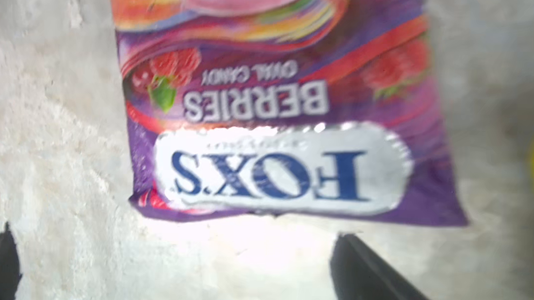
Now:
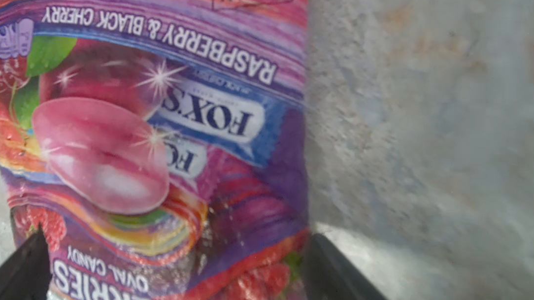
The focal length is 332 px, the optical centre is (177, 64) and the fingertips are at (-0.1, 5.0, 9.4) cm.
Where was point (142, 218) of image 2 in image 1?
[291, 6]
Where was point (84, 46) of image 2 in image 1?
out of view
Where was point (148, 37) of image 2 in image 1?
out of view
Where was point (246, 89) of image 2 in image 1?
out of view
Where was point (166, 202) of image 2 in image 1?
out of view
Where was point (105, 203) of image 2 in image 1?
[253, 6]
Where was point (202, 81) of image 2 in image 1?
out of view
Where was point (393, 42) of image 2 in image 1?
out of view
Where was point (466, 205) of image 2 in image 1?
out of view
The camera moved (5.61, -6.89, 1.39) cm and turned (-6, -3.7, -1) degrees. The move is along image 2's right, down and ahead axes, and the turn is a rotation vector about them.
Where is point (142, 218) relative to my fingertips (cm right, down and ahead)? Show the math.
Same point in image 1: (291, 6)
Lens distortion: small
Corrected for the turn = (291, 6) rotated by (6, 3.7, 1) degrees = (320, -30)
Shift in y = -30 - 218 = -248 px
Pixels from centre = -30 - 64 = -94 px
Depth = (focal length · move down - pixels from centre · move ahead) / shift = (332 · (-6.89) - (-94) · 1.39) / (-248) = (-2287.48 - (-130.66)) / (-248) = -2156.82 / (-248) = 8.7 cm
Right of the camera ≈ -0.9 cm
Down from the camera ≈ 3.8 cm
Offset = (right, down, depth) - fingertips = (-0.9, 3.8, 8.7) - (-0.1, 5.0, 9.4) = (-0.8, -1.2, -0.7) cm
Is that point where the fingertips would close? maybe
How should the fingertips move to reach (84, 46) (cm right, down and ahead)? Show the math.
Same point in image 1: out of view, so can't triangulate
Depth ≈ 9.9 cm
Right of the camera = (x - centre x) · depth / focal length = (84 - 177) · 9.9 / 332 = -2.8 cm
Down from the camera = (y - centre y) · depth / focal length = (46 - 64) · 9.9 / 332 = -0.5 cm
Offset = (right, down, depth) - fingertips = (-2.8, -0.5, 9.9) - (-0.1, 5.0, 9.4) = (-2.7, -5.5, 0.5) cm
Is that point where the fingertips would close? no
